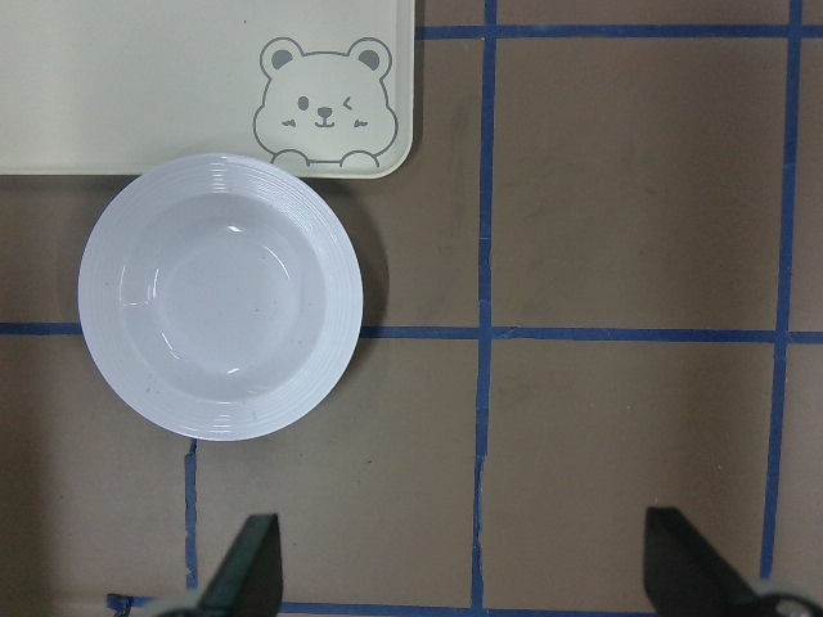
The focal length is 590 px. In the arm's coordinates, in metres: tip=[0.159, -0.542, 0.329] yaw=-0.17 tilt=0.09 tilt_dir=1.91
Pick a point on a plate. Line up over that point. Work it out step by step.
Plate: at (220, 314)
Going straight down, the gripper lands at: (449, 373)
Offset right in the image ≈ -0.188 m
Offset up in the image ≈ 0.053 m
Image right, in the arm's axes = (cos(yaw), sin(yaw)) = (cos(-0.17), sin(-0.17)) = (0.986, -0.169)
Image up, in the arm's axes = (-sin(yaw), cos(yaw)) = (0.169, 0.986)
Move = offset right × image right + offset up × image up = -0.188 × (0.986, -0.169) + 0.053 × (0.169, 0.986) = (-0.176, 0.084) m
New position = tip + move = (0.159, -0.542) + (-0.176, 0.084) = (-0.017, -0.458) m
Length of the move = √((-0.176)² + 0.084²) = 0.195 m
Lined up to begin with (within 0.02 m)? 0.195 ≥ 0.02, so no
